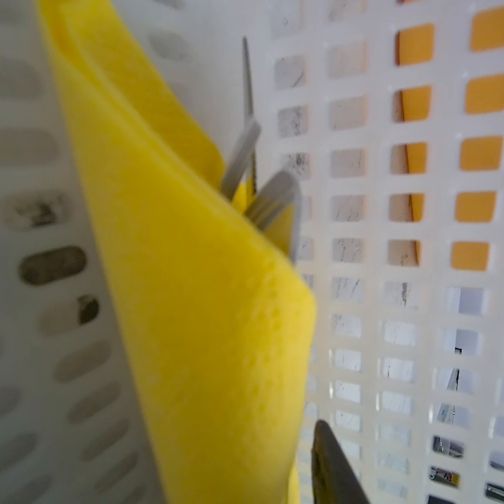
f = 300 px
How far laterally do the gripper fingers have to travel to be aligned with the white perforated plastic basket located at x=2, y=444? Left by 2.0 inches.
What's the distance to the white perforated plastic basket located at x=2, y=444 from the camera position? 2.3 inches.
